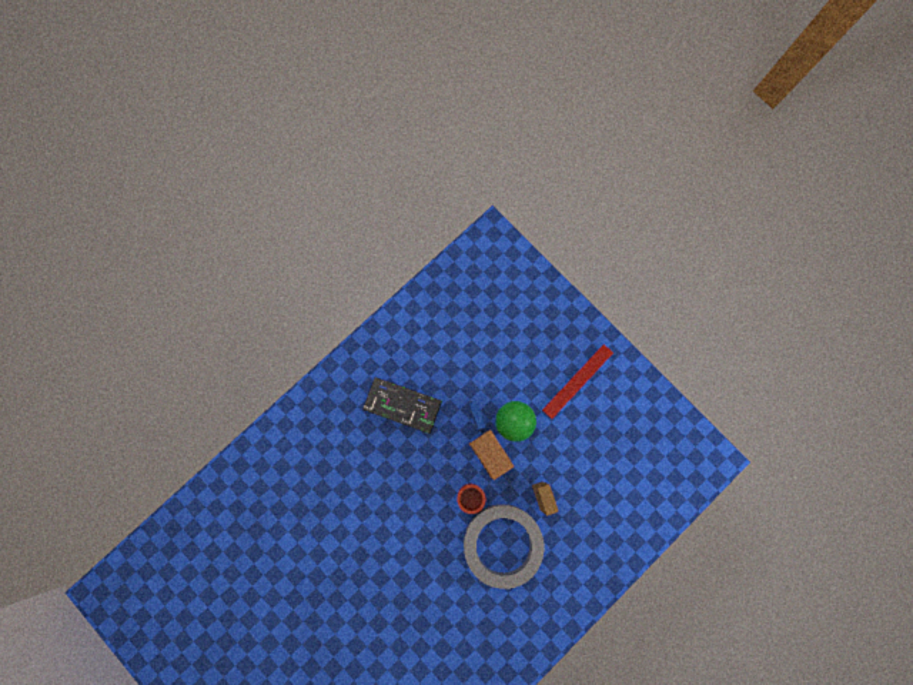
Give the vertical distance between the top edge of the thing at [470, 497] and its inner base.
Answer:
3.8 cm
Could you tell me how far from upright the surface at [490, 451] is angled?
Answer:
90 deg
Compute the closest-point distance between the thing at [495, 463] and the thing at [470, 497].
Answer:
2.0 cm
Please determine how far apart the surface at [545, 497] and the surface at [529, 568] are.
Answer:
10.7 cm
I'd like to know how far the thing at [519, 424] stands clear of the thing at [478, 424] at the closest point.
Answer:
1.6 cm
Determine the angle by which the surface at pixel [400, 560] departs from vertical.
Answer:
90 deg
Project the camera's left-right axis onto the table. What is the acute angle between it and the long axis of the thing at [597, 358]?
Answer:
46 deg
